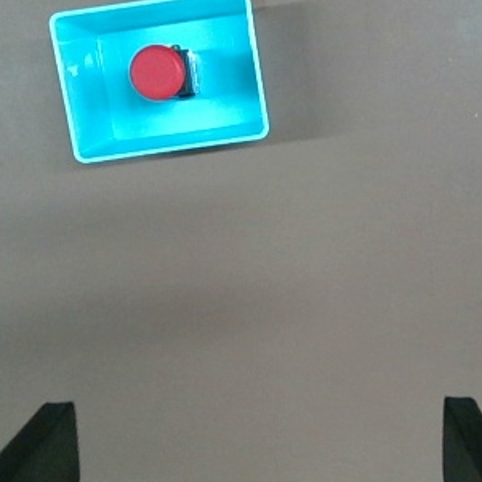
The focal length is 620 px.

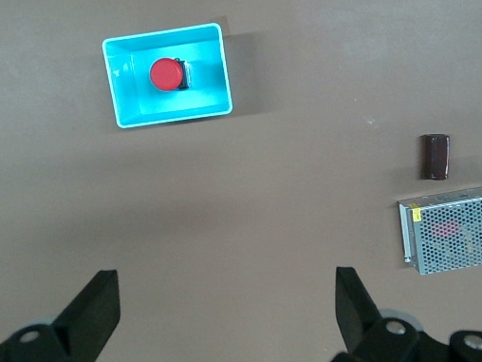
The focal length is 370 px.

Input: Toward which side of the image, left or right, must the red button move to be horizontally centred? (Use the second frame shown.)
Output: right
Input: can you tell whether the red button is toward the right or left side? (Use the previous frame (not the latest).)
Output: left
